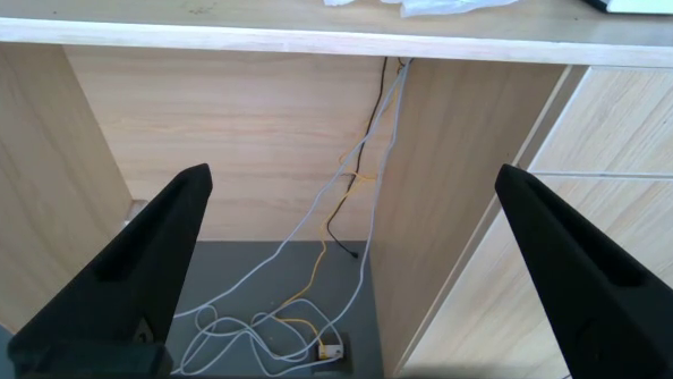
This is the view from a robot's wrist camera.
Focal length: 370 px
<question>Give the 3D distance separating the spot at 222,339 and the spot at 596,126.</question>
<answer>About 1.054 m</answer>
<question>Distance of the spot at 354,73 from the lens?</question>
<answer>About 0.867 m</answer>
<question>Say how far the spot at 61,120 is from the spot at 478,255.</question>
<answer>About 0.873 m</answer>
<question>What's farther from the viewpoint: the spot at 61,120 or the spot at 596,126?</question>
<answer>The spot at 61,120</answer>
<question>Does the spot at 478,255 lie farther from the camera than the spot at 222,339? Answer yes or no.</question>
<answer>No</answer>
<question>Calculate the distance from the spot at 366,183 to the spot at 354,73.</question>
<answer>About 0.351 m</answer>
<question>Can you tell how far the spot at 366,183 is from the camera?</question>
<answer>About 1.111 m</answer>
